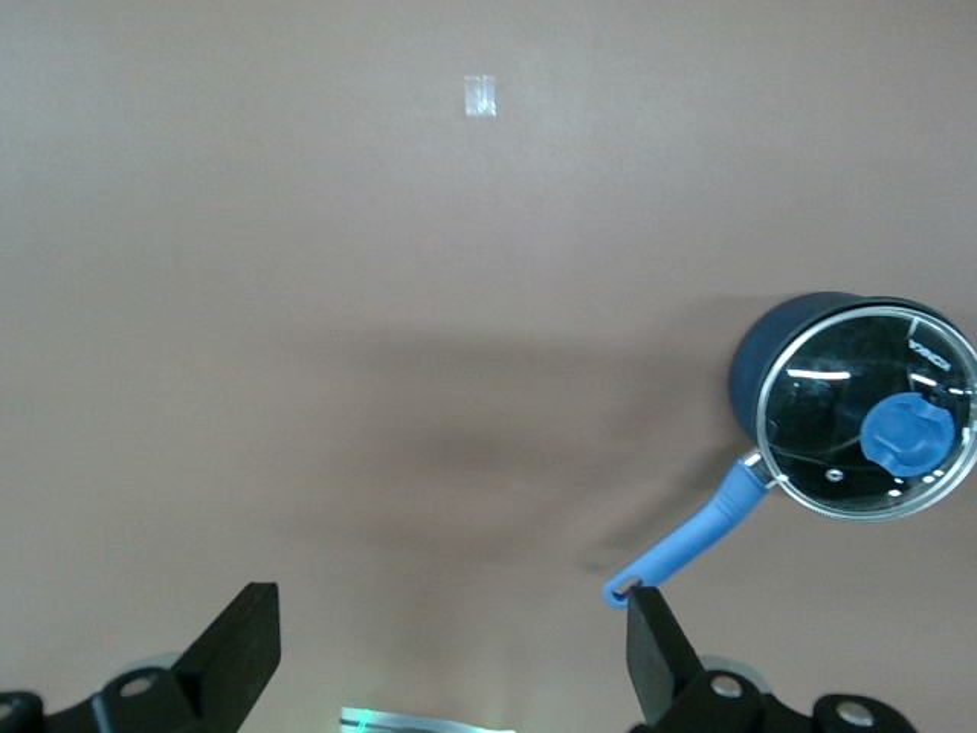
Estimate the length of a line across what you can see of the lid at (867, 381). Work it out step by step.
True size ≈ 16.7 cm
Endpoints: (867, 304), (867, 519)
Size in the image = 519 - 304 = 215 px
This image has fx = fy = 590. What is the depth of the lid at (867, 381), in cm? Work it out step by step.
Distance from the camera = focal length * true size / size in the image = 590 * 16.7 / 215 = 45.8 cm
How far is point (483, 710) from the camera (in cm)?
64.0
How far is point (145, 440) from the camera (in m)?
0.582
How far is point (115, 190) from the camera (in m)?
0.522
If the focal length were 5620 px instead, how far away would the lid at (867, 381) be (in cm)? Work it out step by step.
Distance from the camera = focal length * true size / size in the image = 5620 * 16.7 / 215 = 436.5 cm
